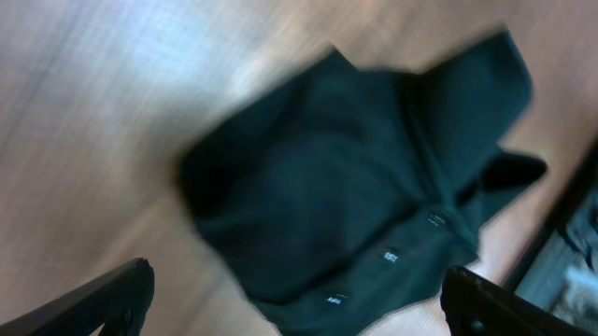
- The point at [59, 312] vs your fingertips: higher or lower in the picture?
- lower
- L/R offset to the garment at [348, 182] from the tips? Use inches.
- 1.2 inches right
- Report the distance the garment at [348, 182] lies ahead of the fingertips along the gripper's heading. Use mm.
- roughly 94 millimeters
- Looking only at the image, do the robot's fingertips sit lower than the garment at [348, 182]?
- yes
